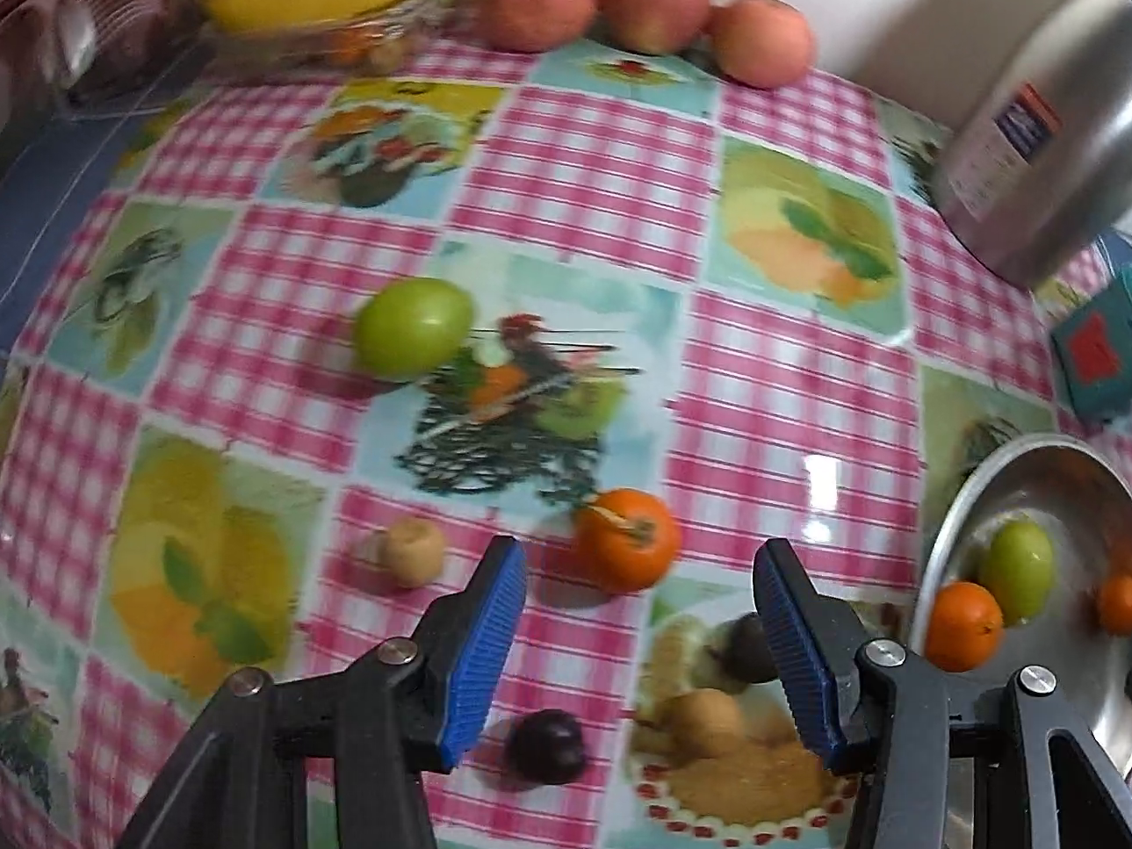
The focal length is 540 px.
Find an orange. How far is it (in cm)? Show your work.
Position in the image: (628, 539)
Endpoints: (593, 499), (659, 582)
Span in the image = sqrt((659 - 593)^2 + (582 - 499)^2) = 106 px
Actual span: about 3.6 cm
Distance from the camera = focal length * actual span / span in the image = 540 * 3.6 / 106 = 18.3 cm
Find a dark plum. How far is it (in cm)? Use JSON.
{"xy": [547, 745], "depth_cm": 15.0}
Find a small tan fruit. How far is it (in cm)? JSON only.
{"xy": [411, 552], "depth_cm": 16.7}
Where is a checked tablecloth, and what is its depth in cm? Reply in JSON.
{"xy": [591, 157], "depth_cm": 26.6}
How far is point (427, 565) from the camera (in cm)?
16.9
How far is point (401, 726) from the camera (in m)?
0.061
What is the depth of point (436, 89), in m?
0.276
